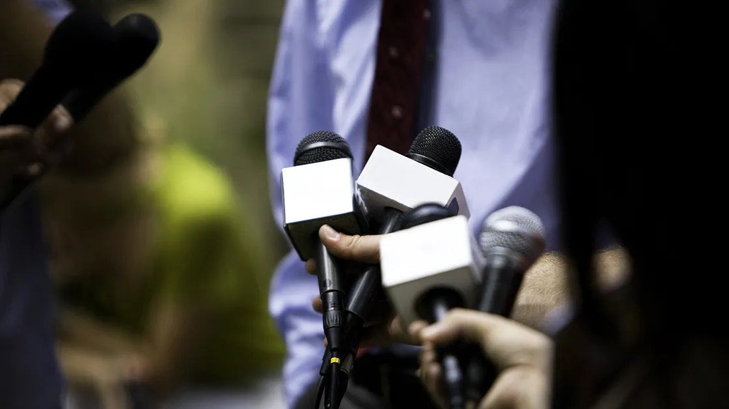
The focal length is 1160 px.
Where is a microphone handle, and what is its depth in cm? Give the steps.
Location: (360, 306)
Edges: (339, 400), (394, 208)
Apparent size = sqrt((394 - 339)^2 + (400 - 208)^2) = 200 px
Real size ≈ 16.0 cm
Depth = focal length * real size / apparent size = 1160 * 16.0 / 200 = 92.8 cm
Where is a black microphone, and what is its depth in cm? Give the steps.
Location: (388, 209)
Edges: (335, 395), (436, 126)
Apparent size = sqrt((436 - 335)^2 + (395 - 126)^2) = 287 px
Real size ≈ 24.0 cm
Depth = focal length * real size / apparent size = 1160 * 24.0 / 287 = 97.0 cm
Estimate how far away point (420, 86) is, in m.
1.283
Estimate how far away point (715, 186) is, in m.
0.710
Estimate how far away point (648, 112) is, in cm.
72.5
